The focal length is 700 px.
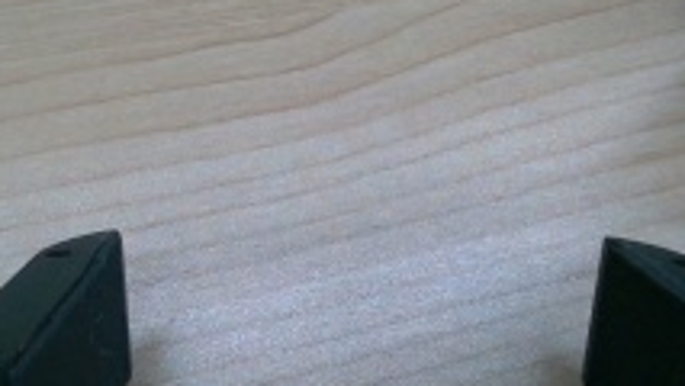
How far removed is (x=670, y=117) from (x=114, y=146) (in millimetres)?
104

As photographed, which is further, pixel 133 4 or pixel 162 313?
pixel 133 4

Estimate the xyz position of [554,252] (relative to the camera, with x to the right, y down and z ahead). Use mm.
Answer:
(35, 10, 120)

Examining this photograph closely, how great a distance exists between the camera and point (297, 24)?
0.145 meters

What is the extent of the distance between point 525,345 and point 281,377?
1.52 inches

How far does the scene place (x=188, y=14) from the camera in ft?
0.473

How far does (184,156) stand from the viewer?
0.125 m

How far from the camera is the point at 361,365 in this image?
0.350 feet

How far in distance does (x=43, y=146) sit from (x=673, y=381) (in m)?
0.106

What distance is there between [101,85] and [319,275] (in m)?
0.058

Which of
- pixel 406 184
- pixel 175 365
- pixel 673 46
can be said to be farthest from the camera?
pixel 673 46

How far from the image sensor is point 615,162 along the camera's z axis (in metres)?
0.131

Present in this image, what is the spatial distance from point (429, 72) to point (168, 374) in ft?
0.250

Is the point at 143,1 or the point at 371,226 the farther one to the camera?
the point at 143,1

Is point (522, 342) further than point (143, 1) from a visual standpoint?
No

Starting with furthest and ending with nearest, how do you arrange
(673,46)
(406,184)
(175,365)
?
(673,46) → (406,184) → (175,365)

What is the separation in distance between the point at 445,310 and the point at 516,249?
0.017m

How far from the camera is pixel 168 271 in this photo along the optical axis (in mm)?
113

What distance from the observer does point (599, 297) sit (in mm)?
90

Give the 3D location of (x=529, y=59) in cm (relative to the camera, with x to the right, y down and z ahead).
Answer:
(3.7, -2.6, 14.3)

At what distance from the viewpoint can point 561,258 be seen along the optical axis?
11.9 cm

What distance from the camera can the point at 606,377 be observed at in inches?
3.72

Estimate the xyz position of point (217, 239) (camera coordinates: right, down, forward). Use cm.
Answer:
(-2.1, 0.8, 11.6)
